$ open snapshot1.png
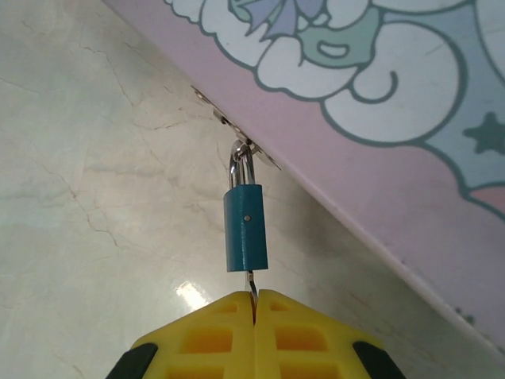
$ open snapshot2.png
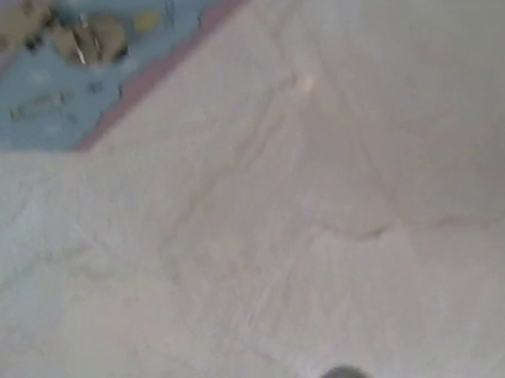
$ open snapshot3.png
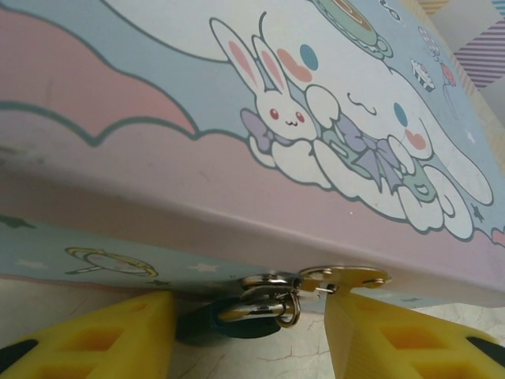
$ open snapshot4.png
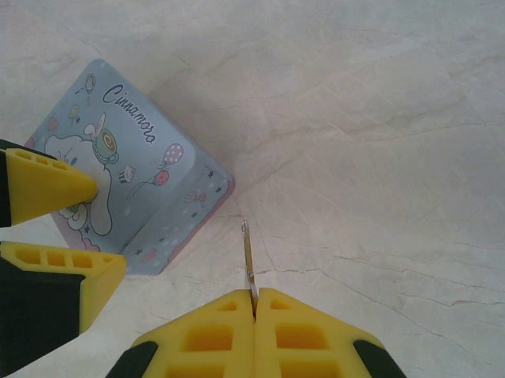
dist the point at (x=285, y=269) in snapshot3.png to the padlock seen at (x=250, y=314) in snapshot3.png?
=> 2.2 cm.
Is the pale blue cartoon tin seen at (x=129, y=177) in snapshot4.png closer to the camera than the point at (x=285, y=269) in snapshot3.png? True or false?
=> False.
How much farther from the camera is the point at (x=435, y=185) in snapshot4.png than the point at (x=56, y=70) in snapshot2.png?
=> 4.1 cm.
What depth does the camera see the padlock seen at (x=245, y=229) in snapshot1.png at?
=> 8.6 cm.
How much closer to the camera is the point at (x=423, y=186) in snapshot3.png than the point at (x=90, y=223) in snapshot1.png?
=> 10.2 cm.
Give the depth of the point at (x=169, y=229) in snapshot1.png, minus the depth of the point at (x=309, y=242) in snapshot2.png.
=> -2.4 cm.
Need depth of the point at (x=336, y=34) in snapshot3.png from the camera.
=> 8.5 cm.
